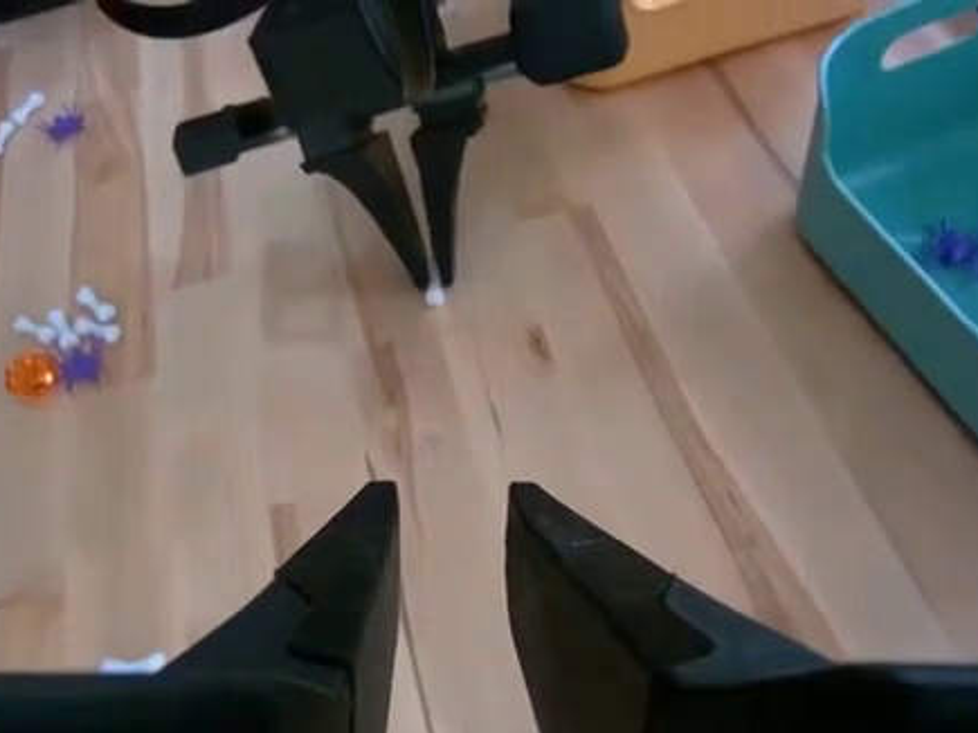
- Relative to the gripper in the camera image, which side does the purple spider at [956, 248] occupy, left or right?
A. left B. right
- B
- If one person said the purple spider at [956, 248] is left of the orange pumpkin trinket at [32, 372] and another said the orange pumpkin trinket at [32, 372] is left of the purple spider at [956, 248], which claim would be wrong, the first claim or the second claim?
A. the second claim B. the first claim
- B
